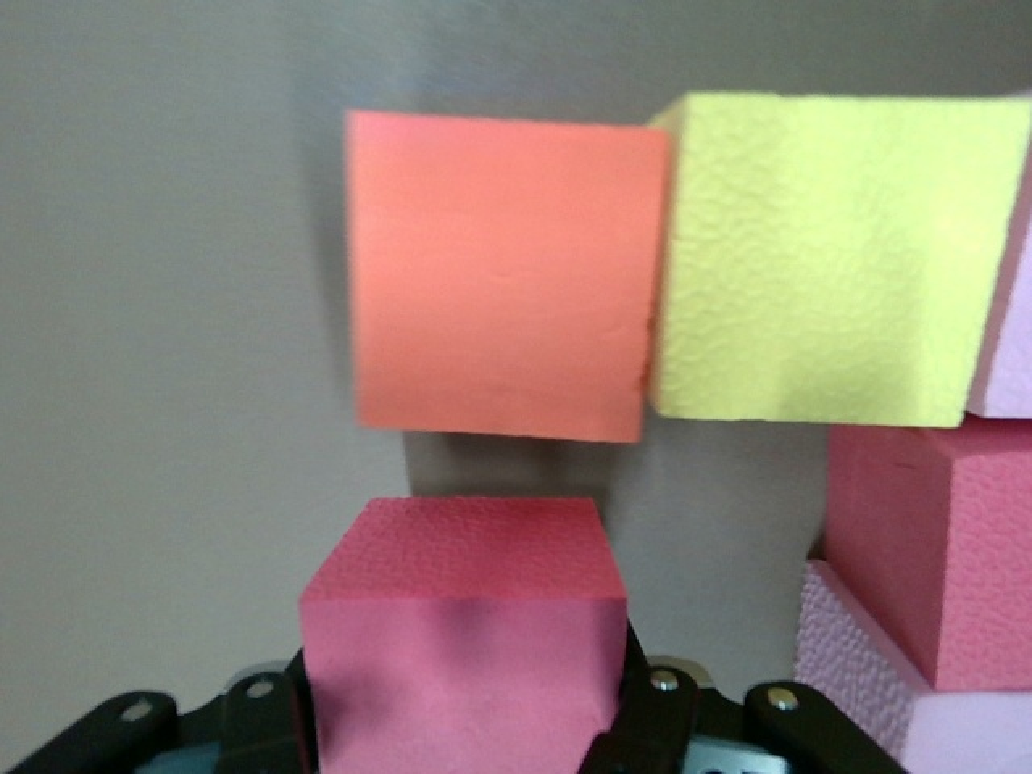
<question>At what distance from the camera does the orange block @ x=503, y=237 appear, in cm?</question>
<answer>11.4</answer>
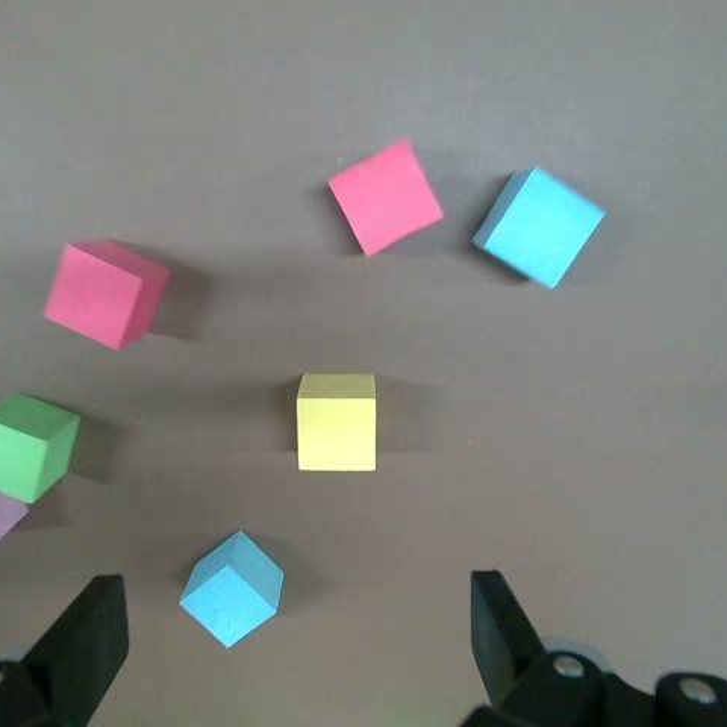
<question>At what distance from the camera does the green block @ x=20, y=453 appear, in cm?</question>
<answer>46.4</answer>
